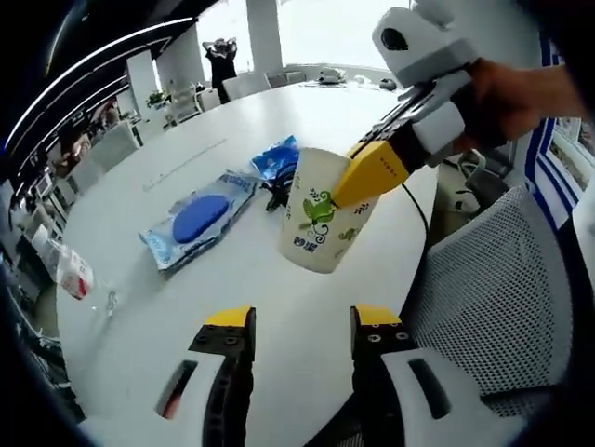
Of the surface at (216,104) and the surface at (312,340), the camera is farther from the surface at (216,104).
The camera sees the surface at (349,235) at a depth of 13.4 cm.
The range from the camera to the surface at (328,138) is 46.7 cm.
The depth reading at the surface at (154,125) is 205.1 cm.
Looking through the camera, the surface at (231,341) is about 6.6 cm away.
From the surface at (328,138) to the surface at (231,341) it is 48.8 cm.
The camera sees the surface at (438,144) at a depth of 8.4 cm.
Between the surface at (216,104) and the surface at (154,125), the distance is 114.6 cm.
